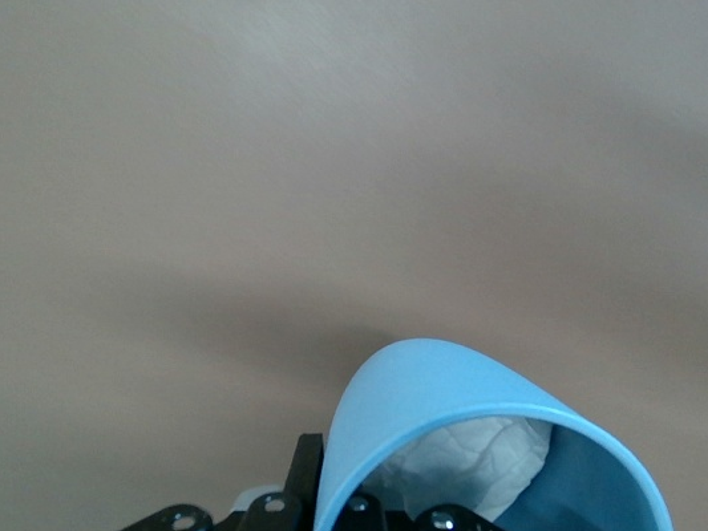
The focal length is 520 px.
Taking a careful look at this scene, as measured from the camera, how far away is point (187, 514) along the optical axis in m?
0.112

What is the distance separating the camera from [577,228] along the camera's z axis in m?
0.297

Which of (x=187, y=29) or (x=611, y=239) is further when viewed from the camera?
(x=611, y=239)

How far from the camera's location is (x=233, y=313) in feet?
0.965

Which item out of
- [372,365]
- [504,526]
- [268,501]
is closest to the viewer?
[268,501]

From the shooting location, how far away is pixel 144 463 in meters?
0.307

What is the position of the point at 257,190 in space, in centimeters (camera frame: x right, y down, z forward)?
(-5.3, -4.1, 28.3)

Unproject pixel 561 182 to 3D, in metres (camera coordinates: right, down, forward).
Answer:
(0.118, -0.047, 0.292)

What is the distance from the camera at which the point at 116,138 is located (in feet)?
0.899

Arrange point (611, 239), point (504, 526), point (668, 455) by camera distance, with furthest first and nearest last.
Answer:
point (668, 455)
point (611, 239)
point (504, 526)

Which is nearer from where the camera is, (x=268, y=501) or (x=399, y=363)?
(x=268, y=501)

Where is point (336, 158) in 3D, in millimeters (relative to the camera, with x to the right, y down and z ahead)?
(-9, -58, 283)

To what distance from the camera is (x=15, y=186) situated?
275 millimetres

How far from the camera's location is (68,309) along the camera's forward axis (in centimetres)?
28.8

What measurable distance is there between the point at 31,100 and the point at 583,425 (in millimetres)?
295

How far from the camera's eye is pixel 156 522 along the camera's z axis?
109 mm

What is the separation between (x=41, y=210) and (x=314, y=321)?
16.0 cm

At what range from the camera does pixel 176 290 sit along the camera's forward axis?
0.290 metres

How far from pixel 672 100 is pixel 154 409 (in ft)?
1.138

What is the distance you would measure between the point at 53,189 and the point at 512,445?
10.23 inches

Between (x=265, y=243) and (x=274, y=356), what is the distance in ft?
0.218

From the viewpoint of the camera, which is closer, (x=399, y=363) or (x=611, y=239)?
(x=399, y=363)

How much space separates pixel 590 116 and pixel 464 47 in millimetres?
81
